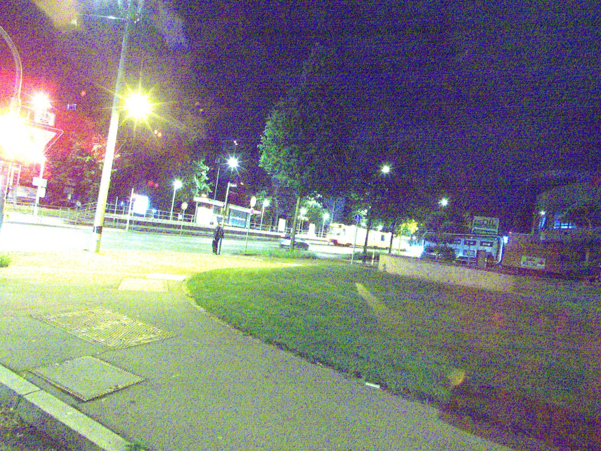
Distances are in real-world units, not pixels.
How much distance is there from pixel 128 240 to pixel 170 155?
3710 cm

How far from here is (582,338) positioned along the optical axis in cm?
527

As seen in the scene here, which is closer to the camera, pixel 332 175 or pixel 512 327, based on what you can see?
pixel 512 327

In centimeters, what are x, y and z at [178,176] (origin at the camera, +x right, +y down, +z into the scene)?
(-1819, -696, 5445)

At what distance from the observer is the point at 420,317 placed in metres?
5.65

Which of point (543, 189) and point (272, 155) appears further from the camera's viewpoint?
point (543, 189)

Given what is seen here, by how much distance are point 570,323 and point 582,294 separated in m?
4.43

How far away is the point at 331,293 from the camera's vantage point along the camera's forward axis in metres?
6.73

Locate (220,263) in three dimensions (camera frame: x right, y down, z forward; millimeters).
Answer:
(-3070, 1403, 14037)

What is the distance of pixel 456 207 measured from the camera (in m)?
62.4

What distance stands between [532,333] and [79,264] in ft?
33.6

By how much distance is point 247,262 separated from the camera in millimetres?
16332

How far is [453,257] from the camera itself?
1424cm

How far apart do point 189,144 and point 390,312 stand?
2195 inches

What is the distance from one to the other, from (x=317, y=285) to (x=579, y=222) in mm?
9331

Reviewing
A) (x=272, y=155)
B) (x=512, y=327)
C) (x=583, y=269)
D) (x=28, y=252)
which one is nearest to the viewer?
(x=512, y=327)

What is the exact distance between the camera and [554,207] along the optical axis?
5165 cm

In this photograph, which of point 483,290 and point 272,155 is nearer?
point 483,290

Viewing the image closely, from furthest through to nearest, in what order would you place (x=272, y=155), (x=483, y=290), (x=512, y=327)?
(x=272, y=155) > (x=483, y=290) > (x=512, y=327)

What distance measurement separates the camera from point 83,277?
7.85 m

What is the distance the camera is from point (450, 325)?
214 inches

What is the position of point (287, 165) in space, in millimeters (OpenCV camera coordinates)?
(-854, -3674, 23539)

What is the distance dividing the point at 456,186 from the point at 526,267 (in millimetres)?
15552
